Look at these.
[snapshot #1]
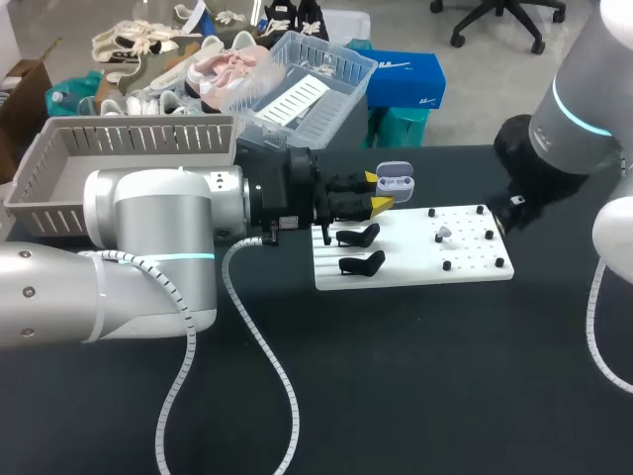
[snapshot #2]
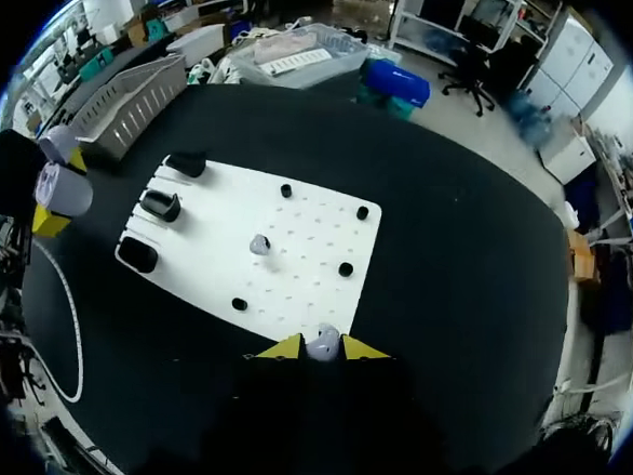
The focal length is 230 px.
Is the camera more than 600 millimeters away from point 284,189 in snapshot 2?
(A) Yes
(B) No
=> (B) No
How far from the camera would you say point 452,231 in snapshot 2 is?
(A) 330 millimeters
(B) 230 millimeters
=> (B) 230 millimeters
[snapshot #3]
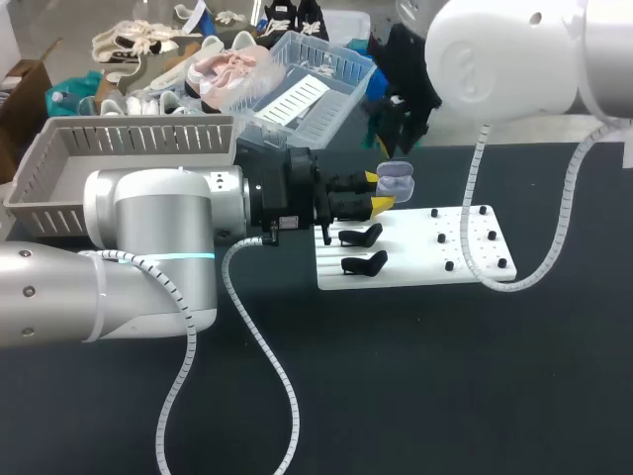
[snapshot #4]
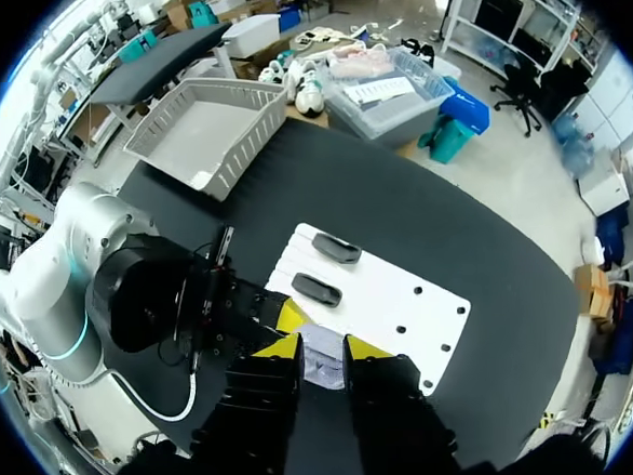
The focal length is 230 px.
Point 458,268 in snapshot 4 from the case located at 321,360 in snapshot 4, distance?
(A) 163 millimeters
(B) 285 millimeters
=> (B) 285 millimeters
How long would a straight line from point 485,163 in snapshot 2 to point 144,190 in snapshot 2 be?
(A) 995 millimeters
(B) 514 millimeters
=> (B) 514 millimeters
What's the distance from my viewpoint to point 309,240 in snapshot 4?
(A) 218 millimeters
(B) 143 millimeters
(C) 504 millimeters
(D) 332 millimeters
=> (D) 332 millimeters
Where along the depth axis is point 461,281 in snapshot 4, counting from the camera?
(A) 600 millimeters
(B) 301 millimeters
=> (B) 301 millimeters
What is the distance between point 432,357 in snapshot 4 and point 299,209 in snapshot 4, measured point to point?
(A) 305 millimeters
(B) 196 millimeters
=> (A) 305 millimeters
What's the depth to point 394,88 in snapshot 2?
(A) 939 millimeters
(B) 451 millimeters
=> (A) 939 millimeters
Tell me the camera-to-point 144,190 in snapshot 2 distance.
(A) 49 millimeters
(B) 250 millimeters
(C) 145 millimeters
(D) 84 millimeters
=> (B) 250 millimeters
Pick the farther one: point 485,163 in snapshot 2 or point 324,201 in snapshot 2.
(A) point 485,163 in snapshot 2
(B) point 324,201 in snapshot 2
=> (A) point 485,163 in snapshot 2
